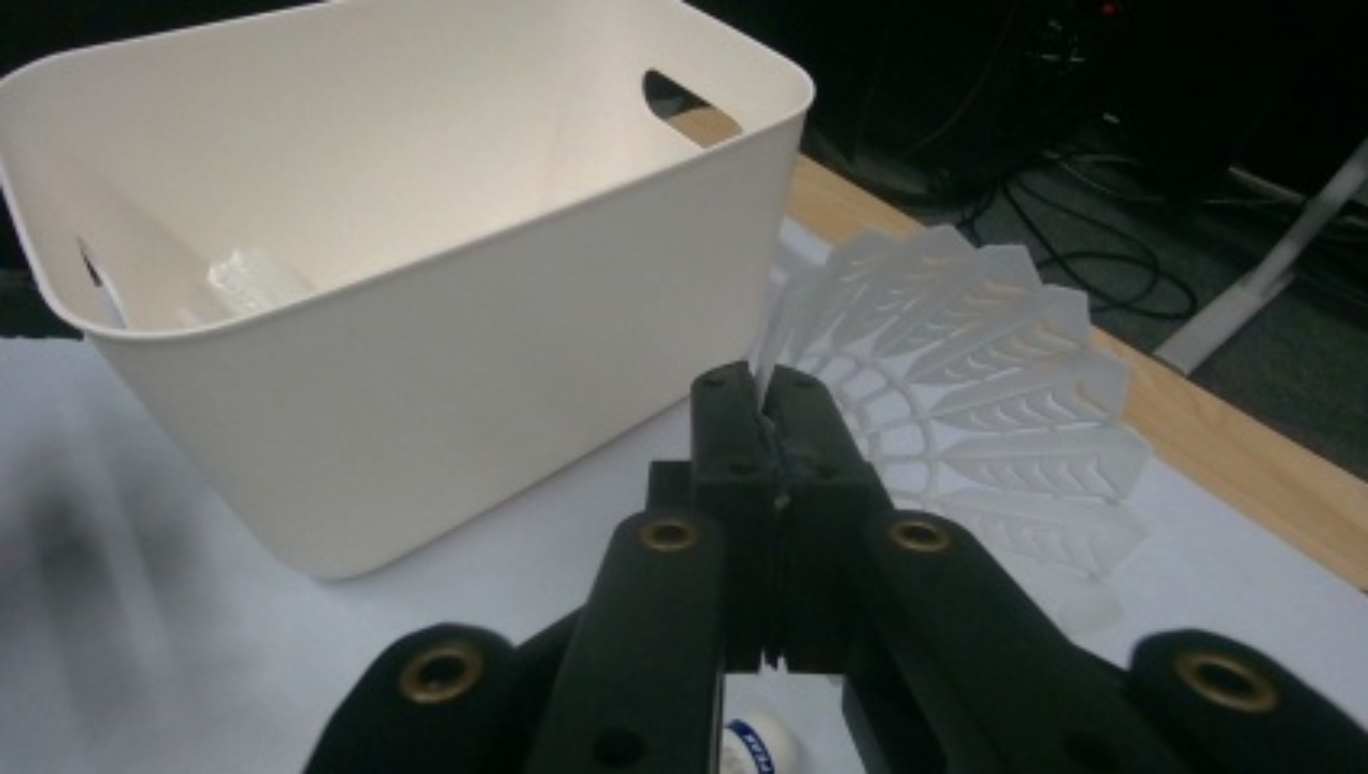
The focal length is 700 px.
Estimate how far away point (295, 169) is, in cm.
32.8
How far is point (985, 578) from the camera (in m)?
0.064
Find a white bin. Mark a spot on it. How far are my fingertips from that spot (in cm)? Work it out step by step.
Where the fingertips would meet: pixel (738, 426), depth ≈ 11.2 cm
White bin: pixel (421, 146), depth ≈ 36.0 cm
Ahead = object depth − fingertip depth = 36.0 − 11.2 = 24.8 cm
Right of the fingertips ≈ -14.4 cm
Down from the fingertips ≈ -13.0 cm
Total distance = √(ahead² + right² + down²) = √(24.8² + (-14.4)² + (-13.0)²) = 31.5 cm
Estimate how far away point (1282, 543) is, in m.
0.316
